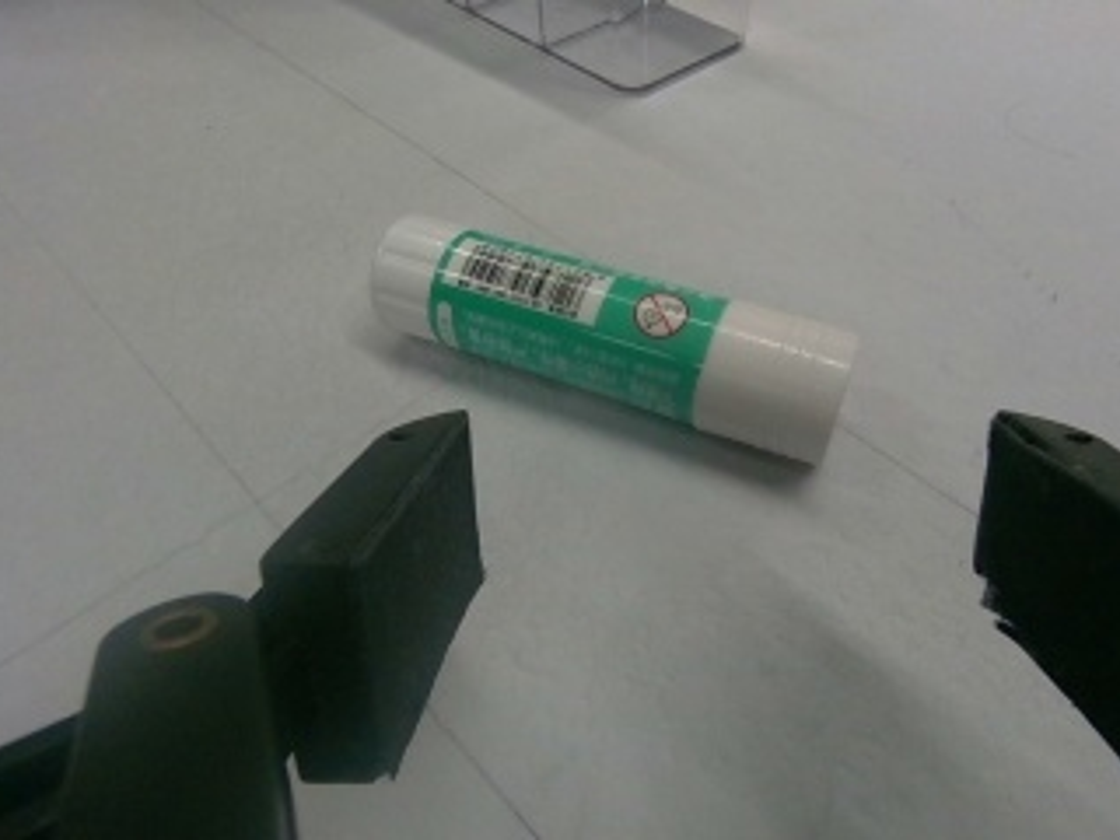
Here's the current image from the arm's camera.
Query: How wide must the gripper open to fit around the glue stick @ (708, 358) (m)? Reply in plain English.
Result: A grasp on the glue stick @ (708, 358) requires a jaw opening of about 0.023m.
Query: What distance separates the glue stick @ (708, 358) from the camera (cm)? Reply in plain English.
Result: Measured from the camera, the glue stick @ (708, 358) is 13.9cm away.
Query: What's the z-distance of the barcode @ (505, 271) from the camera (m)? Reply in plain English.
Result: The camera is separated from the barcode @ (505, 271) by 0.149m.
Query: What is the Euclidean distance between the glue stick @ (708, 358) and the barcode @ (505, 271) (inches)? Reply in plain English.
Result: Between the glue stick @ (708, 358) and the barcode @ (505, 271), the distance is 1.7in.
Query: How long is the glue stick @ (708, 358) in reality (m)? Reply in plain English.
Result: Judging from the image, the glue stick @ (708, 358) is about 0.096m long.
